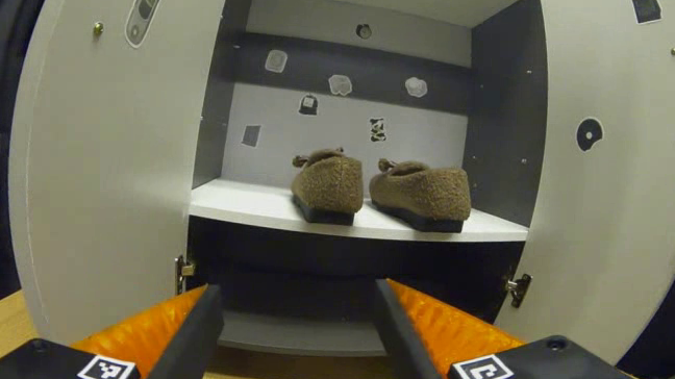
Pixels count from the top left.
Camera distance of the surface at x=40, y=32? No need to be exact.
Answer:
4 inches
Camera distance of the surface at x=227, y=89? No need to be exact.
Answer:
22 inches
Camera distance of the surface at x=133, y=82? No need to be exact.
Answer:
7 inches
Camera distance of the surface at x=249, y=296? No need to be exact.
Answer:
23 inches
Camera distance of the surface at x=479, y=275? No need to be exact.
Answer:
22 inches
Camera distance of the surface at x=414, y=377? No need to be exact.
Answer:
4 inches
